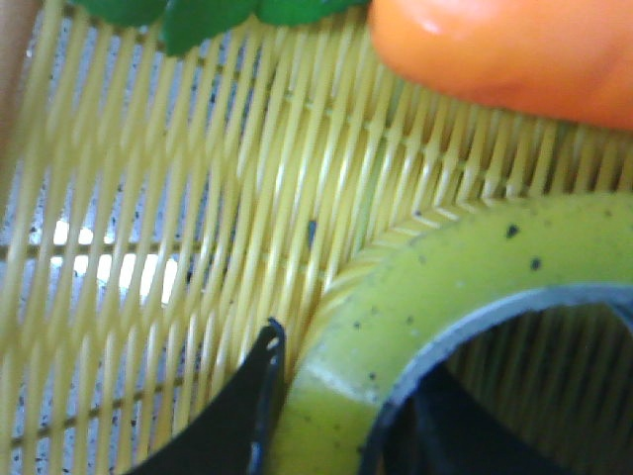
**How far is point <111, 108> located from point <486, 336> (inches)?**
around 4.2 inches

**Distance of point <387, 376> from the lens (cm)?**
around 7.6 centimetres

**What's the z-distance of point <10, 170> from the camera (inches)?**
around 3.5 inches

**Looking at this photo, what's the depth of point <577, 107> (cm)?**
around 10.5 centimetres

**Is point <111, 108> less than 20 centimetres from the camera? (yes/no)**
yes

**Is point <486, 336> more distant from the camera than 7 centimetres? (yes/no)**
yes

